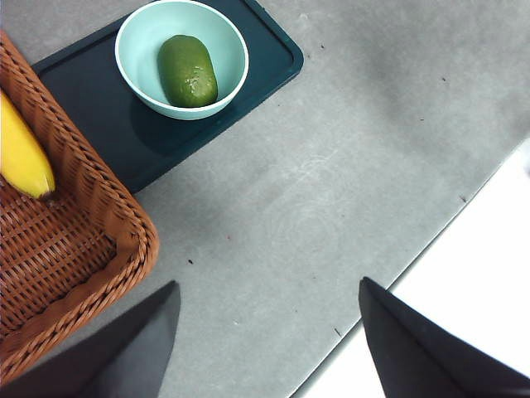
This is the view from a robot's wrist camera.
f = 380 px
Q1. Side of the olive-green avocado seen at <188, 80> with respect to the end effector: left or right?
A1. Left

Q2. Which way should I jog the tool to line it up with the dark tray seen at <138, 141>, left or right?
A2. Left

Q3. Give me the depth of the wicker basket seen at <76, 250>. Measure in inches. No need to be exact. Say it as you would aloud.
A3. Thirteen inches

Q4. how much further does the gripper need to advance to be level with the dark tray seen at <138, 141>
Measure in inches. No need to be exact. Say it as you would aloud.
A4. Eleven inches

